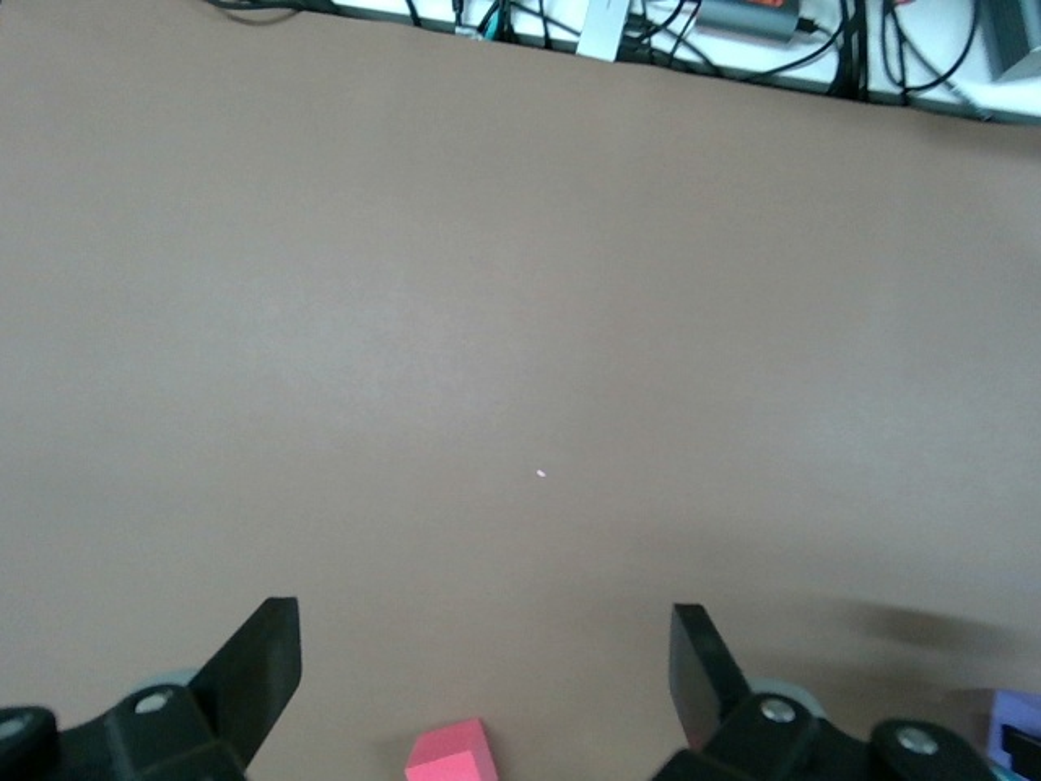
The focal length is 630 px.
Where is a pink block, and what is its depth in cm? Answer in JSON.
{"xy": [452, 752], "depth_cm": 53.3}
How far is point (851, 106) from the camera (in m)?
0.609
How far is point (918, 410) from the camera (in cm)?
59.1
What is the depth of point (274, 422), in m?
0.609
